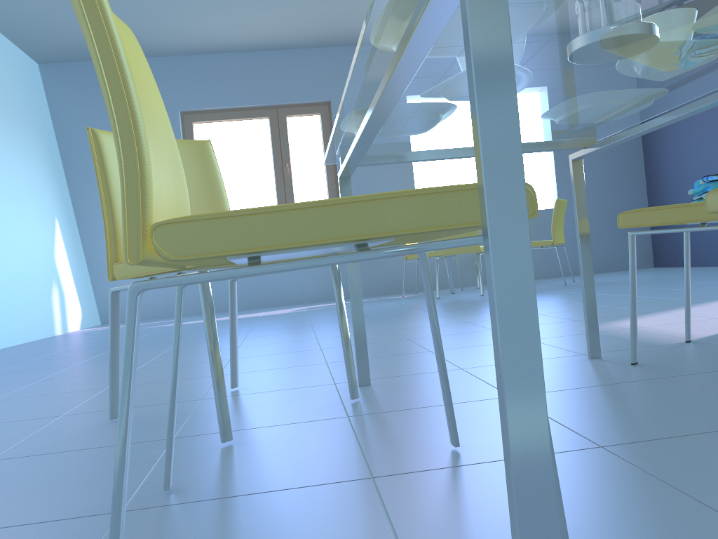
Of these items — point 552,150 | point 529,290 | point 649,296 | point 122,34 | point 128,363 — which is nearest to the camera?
point 529,290

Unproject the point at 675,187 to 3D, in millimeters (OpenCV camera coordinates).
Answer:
(3068, -798, 6026)

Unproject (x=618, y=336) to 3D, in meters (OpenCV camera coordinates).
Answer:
(0.85, 0.22, 2.03)

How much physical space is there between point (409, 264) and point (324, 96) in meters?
1.87

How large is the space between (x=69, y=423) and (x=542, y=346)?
54.0 inches

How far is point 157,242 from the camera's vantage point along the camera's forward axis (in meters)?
0.59

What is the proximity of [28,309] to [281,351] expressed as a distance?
288cm

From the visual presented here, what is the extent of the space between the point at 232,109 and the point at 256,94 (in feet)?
0.92

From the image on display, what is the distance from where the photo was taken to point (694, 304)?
275 cm

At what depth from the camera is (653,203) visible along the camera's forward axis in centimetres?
642

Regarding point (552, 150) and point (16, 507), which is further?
point (552, 150)

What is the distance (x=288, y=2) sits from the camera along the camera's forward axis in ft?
16.6

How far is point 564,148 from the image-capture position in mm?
1576

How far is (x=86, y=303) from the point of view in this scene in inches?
222

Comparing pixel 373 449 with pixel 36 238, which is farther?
pixel 36 238

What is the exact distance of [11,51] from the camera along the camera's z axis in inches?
207

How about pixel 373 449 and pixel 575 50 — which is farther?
pixel 373 449

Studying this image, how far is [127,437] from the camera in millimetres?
587

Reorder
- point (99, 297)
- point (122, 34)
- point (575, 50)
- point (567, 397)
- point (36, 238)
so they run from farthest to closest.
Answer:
point (99, 297), point (36, 238), point (567, 397), point (575, 50), point (122, 34)

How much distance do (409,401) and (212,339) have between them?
471 millimetres

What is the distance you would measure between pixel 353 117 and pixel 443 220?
563mm

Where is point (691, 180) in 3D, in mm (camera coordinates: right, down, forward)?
(3091, -831, 5778)

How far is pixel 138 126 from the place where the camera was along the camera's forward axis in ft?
1.96
